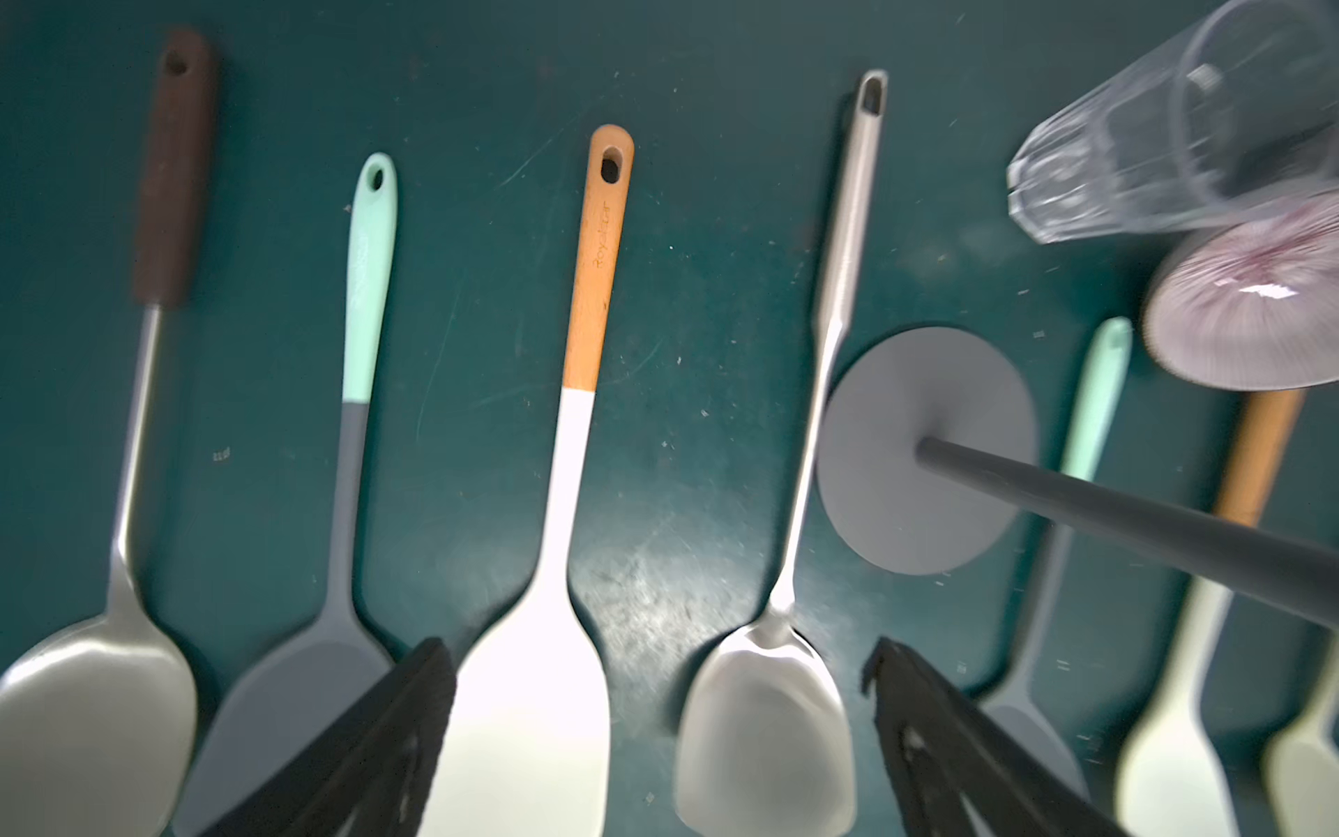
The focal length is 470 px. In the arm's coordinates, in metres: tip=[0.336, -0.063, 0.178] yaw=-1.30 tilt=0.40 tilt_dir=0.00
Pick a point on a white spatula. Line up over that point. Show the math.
White spatula: at (535, 710)
Spot straight below the gripper: (628, 474)
Error right in the image ≈ -0.051 m
Error up in the image ≈ -0.122 m
Image right, in the arm's axes = (cos(yaw), sin(yaw)) = (cos(-1.30), sin(-1.30)) = (0.267, -0.964)
Image up, in the arm's axes = (-sin(yaw), cos(yaw)) = (0.964, 0.267)
Move = error right × image right + error up × image up = -0.051 × (0.267, -0.964) + (-0.122) × (0.964, 0.267) = (-0.131, 0.017) m
Goal = tip + move = (0.336, -0.063) + (-0.131, 0.017) = (0.205, -0.046) m
Length of the move = √((-0.131)² + 0.017²) = 0.132 m
Lined up before the move (within 0.02 m)? 0.132 ≥ 0.02, so no
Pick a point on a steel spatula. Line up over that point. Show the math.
Steel spatula: at (761, 724)
Spot straight below the gripper: (628, 474)
Error right in the image ≈ 0.080 m
Error up in the image ≈ -0.147 m
Image right, in the arm's axes = (cos(yaw), sin(yaw)) = (cos(-1.30), sin(-1.30)) = (0.267, -0.964)
Image up, in the arm's axes = (-sin(yaw), cos(yaw)) = (0.964, 0.267)
Move = error right × image right + error up × image up = 0.080 × (0.267, -0.964) + (-0.147) × (0.964, 0.267) = (-0.120, -0.116) m
Goal = tip + move = (0.336, -0.063) + (-0.120, -0.116) = (0.216, -0.179) m
Length of the move = √((-0.120)² + (-0.116)²) = 0.167 m
Lined up before the move (within 0.02 m)? 0.167 ≥ 0.02, so no
